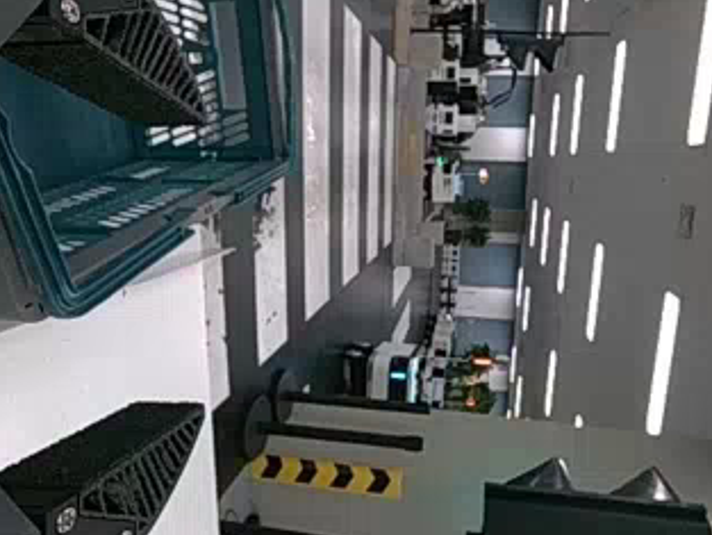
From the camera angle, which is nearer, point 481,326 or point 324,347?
point 324,347

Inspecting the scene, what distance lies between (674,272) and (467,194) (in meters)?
8.34

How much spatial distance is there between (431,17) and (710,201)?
456.2 centimetres

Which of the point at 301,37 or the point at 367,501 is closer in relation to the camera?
the point at 367,501

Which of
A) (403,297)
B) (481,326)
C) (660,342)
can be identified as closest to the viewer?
(660,342)

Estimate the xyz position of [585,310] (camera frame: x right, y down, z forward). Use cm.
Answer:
(309.5, 58.3, 644.1)

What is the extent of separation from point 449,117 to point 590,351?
478.7 cm

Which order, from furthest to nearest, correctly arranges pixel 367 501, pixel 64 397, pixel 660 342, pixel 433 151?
pixel 433 151
pixel 660 342
pixel 367 501
pixel 64 397

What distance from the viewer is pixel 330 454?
8.692 feet

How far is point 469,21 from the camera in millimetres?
7978

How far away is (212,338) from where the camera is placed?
214.8 centimetres

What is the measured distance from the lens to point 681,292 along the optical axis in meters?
3.59

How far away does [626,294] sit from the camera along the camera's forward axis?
15.892 feet

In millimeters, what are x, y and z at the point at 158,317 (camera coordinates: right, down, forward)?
(-212, 54, 546)

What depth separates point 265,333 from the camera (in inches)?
106.27

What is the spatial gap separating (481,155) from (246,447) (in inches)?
412.86

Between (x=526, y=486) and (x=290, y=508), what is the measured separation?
1.37 metres

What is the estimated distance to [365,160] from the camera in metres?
4.75

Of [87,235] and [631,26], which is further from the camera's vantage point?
[631,26]

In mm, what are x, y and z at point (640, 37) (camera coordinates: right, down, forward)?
(2938, -2382, 4856)

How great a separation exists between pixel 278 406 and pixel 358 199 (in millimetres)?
2266

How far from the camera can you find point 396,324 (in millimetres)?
7470

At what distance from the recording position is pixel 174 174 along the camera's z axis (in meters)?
0.44
